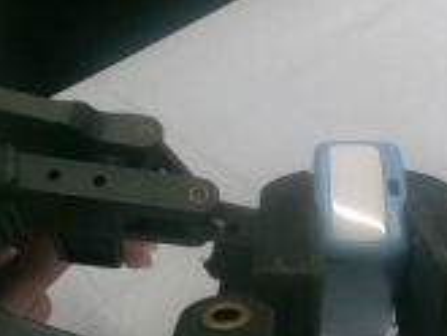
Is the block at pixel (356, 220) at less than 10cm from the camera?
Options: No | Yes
Yes
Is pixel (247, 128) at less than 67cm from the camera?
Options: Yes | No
Yes
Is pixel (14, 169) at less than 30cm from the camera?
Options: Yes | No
Yes
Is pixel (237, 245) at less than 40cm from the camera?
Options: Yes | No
Yes
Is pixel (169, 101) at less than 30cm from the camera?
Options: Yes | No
No
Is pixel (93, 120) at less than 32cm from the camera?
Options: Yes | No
Yes
